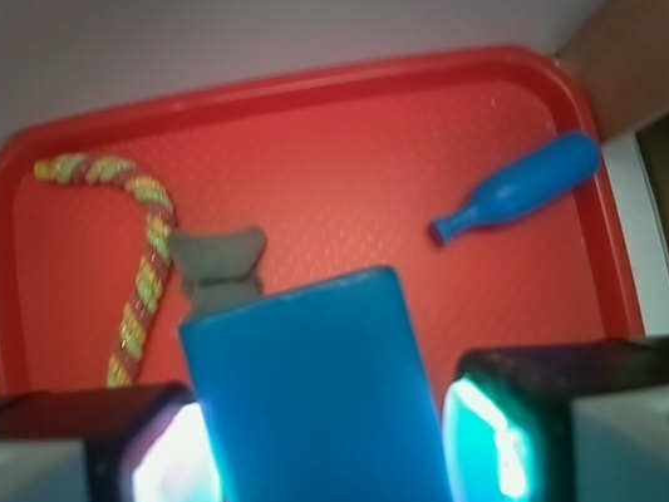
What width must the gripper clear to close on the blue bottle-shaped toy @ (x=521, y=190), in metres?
It's about 0.033 m across.
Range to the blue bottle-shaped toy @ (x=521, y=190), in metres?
It's about 0.250 m away.
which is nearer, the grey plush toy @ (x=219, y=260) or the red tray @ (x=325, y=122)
The grey plush toy, by the look of it.
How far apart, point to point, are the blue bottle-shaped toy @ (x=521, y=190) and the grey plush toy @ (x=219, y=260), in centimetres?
Looks like 18.7 cm.
